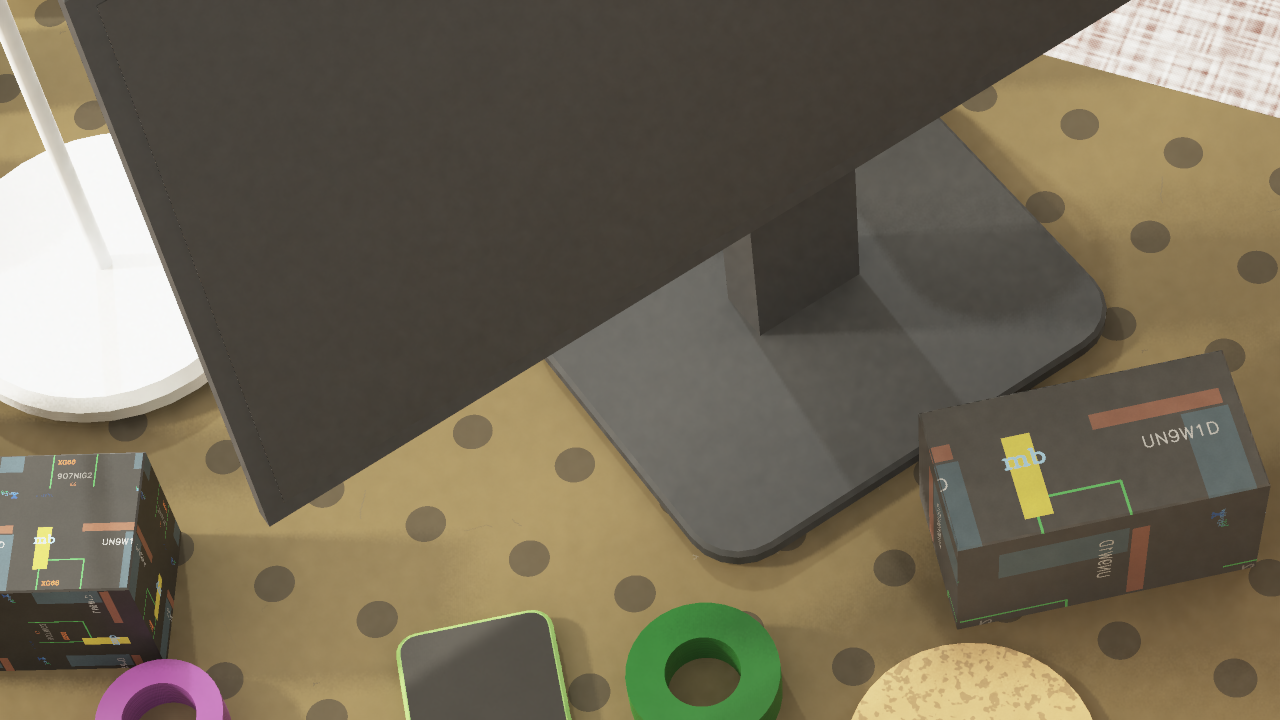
What depth does the camera see the box near (1091, 489) at?
(A) 0.6 metres
(B) 2.4 metres
(C) 1.2 metres

C

Distance from camera to the spot at pixel (1062, 49) minus distance to the spot at pixel (991, 23): what is it?
(A) 0.9 metres
(B) 0.6 metres
(C) 0.4 metres

A

Could you estimate how far the spot at pixel (332, 334) is from the camera?
(A) 2.4 metres
(B) 1.1 metres
(C) 5.2 metres
(D) 11.3 metres

B

please estimate depth for the monitor near (571, 192)
(A) 7.7 metres
(B) 4.1 metres
(C) 2.2 metres
(D) 1.1 metres

D

Camera distance of the spot at pixel (494, 680)?
(A) 2.1 metres
(B) 1.3 metres

B

How far is the spot at pixel (29, 410) away from the spot at pixel (898, 703)?
(A) 0.6 metres
(B) 0.4 metres

B

So how far away from us is the spot at pixel (29, 410) in this picture?
(A) 1.3 metres
(B) 2.8 metres
(C) 0.7 metres

A

